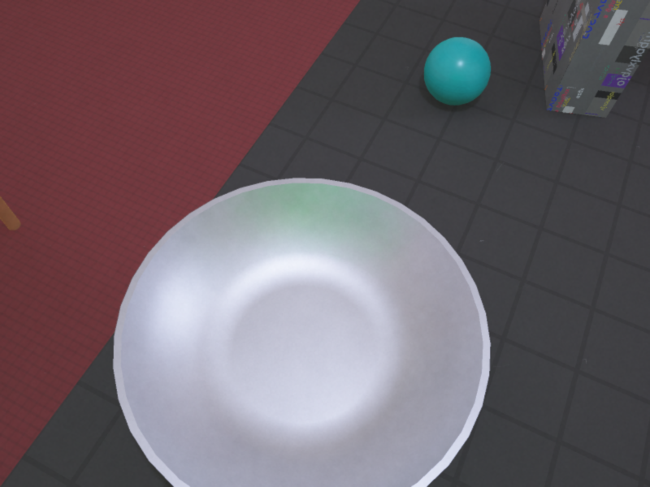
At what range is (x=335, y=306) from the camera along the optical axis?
0.278 meters

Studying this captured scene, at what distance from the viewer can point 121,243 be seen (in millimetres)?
1255

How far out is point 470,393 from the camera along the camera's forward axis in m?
0.229

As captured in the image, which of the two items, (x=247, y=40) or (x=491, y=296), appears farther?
(x=247, y=40)

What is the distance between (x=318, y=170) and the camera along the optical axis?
1.075ft

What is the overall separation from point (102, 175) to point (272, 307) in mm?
1204

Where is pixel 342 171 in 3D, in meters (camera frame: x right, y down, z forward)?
(0.010, -0.042, 0.328)

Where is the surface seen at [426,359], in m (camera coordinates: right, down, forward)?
(0.046, 0.053, 0.256)

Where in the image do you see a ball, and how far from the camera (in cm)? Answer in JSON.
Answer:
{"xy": [457, 71], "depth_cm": 32.7}

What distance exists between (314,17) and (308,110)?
145.9 centimetres

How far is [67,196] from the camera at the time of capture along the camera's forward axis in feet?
4.325

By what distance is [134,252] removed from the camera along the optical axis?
4.080ft

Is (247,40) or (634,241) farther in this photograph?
(247,40)

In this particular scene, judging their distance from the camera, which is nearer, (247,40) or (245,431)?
(245,431)

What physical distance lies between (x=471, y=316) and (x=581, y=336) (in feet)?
0.229

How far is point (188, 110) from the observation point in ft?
4.827

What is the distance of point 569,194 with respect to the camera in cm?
32.4

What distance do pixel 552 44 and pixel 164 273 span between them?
0.927 ft
